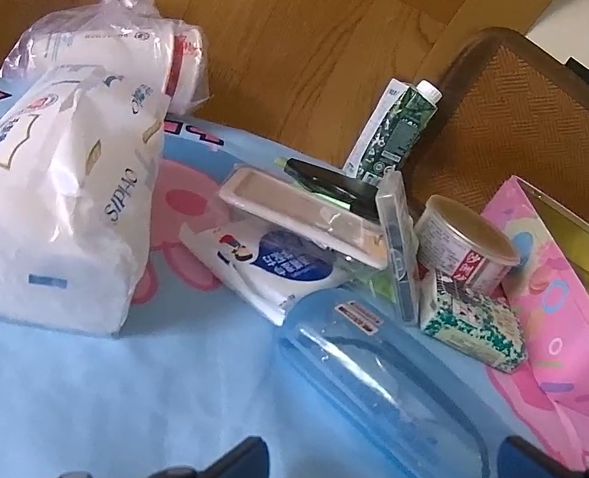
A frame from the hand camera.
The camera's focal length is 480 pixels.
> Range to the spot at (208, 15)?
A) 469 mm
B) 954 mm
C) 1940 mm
A
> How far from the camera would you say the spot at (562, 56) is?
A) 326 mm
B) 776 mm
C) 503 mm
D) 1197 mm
C
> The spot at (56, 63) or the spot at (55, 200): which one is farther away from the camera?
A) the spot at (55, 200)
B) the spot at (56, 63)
B
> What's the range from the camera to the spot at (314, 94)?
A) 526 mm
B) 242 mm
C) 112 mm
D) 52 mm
A
